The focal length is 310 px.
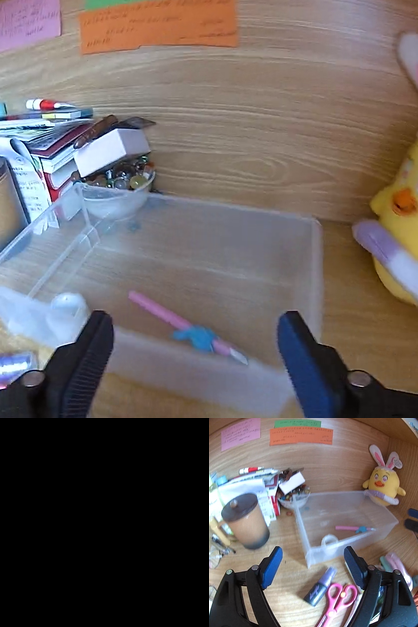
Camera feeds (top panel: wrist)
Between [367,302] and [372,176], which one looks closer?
[367,302]

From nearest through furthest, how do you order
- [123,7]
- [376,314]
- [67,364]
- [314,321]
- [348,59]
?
[67,364] < [314,321] < [376,314] < [348,59] < [123,7]

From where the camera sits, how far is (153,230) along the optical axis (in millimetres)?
328

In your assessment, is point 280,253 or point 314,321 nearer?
point 314,321

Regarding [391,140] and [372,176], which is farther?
[372,176]

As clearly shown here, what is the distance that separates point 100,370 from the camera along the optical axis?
87 millimetres

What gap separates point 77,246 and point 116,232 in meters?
0.048

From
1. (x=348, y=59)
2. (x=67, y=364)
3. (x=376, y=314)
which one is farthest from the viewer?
(x=348, y=59)

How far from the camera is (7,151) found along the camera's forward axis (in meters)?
0.310

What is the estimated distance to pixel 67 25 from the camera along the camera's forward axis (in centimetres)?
34.1

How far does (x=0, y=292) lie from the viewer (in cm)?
19.1

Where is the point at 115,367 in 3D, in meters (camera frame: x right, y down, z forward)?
(-0.073, 0.124, 0.213)

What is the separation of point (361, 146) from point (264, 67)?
146 mm

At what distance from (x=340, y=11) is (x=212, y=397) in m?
0.383

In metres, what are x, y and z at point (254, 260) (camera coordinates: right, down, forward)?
(0.047, 0.052, 0.312)

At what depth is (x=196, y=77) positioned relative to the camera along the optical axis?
350 mm

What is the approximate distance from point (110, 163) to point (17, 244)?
15.1cm

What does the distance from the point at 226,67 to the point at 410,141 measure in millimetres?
235

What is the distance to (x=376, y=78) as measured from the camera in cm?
29.0

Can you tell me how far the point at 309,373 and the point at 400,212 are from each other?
9.22 inches

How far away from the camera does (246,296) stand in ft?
0.952

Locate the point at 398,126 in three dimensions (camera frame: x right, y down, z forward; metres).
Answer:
(0.223, -0.103, 0.308)

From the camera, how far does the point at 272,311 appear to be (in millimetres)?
274
